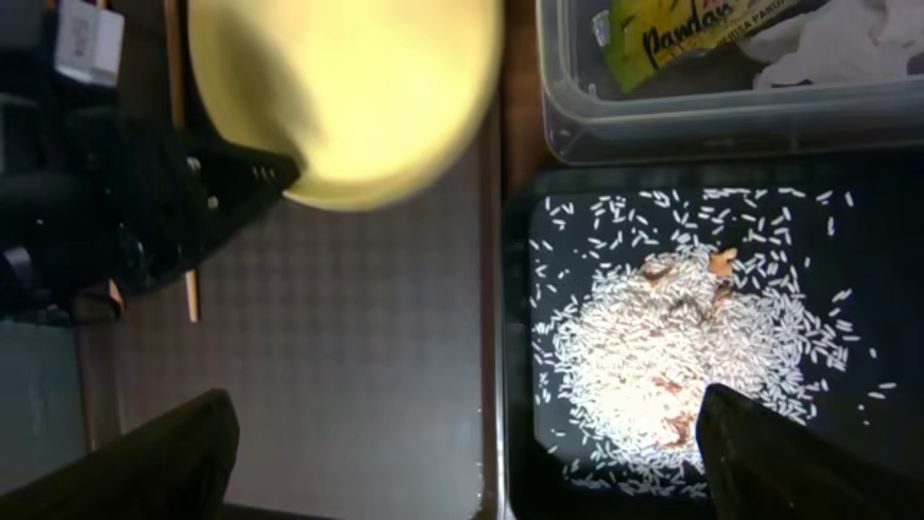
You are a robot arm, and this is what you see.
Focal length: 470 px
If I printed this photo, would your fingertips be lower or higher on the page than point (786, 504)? The fingertips are higher in the photo.
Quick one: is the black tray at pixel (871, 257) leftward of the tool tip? nope
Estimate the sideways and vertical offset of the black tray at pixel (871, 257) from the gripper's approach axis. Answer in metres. The sideways and vertical offset from the gripper's axis to the black tray at pixel (871, 257) is 0.199 m to the right and 0.022 m down.
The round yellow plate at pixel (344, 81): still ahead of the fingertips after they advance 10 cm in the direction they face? yep
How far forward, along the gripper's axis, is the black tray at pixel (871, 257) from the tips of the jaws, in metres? 0.133 m forward.
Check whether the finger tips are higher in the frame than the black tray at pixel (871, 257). Nope.
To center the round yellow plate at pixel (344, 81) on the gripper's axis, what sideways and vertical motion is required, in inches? You'd move 2.7 in to the left and 2.0 in up.
